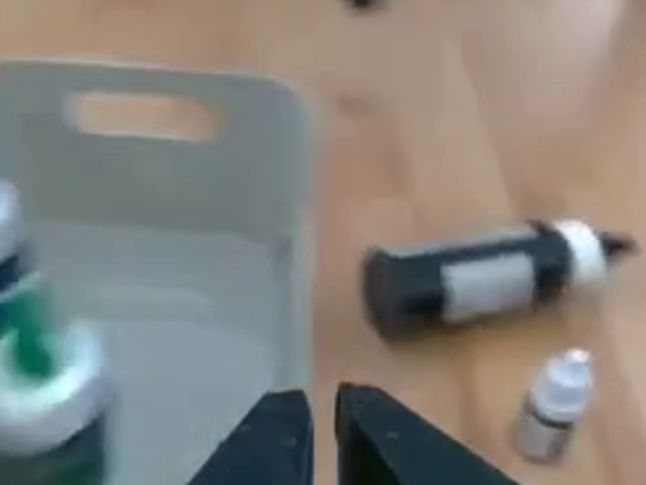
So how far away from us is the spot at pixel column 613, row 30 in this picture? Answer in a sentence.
From the viewpoint of this photo, the spot at pixel column 613, row 30 is 57.5 centimetres away.
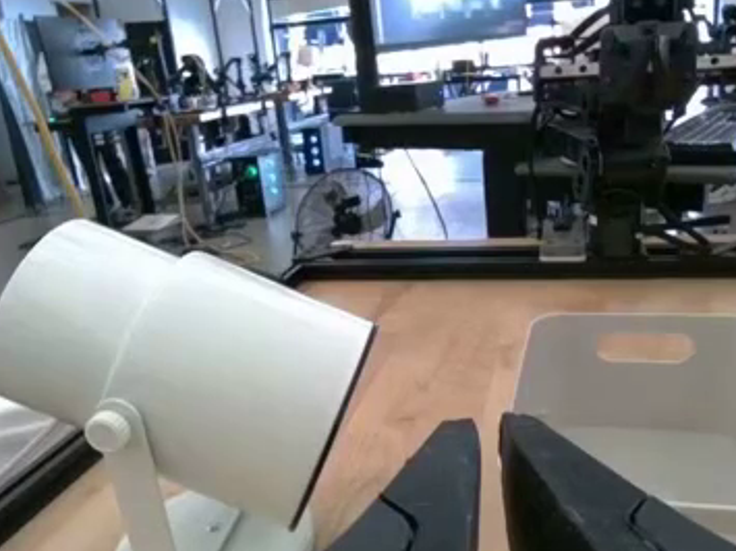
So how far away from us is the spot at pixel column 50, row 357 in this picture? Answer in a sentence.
From the viewpoint of this photo, the spot at pixel column 50, row 357 is 29.1 centimetres away.
